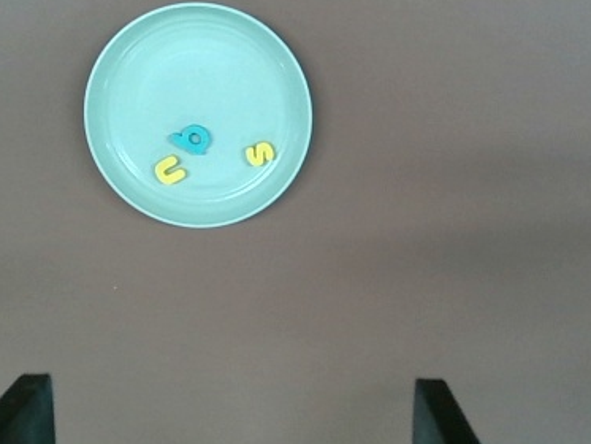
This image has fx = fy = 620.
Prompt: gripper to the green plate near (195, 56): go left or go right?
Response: left

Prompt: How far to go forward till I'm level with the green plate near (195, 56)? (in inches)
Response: 15.5 in

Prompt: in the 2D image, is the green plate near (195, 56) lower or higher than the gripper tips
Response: higher

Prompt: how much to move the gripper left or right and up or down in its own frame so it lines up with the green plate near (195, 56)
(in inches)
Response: left by 2.3 in and up by 4.5 in

